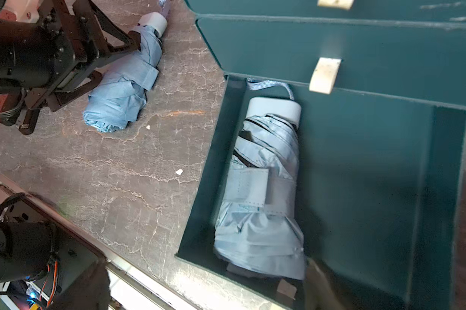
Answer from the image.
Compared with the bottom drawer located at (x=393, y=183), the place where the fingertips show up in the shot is lower.
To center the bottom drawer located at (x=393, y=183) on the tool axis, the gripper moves 0.172 metres to the right and 0.055 metres down.
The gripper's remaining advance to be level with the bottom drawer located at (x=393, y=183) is 0.126 metres.
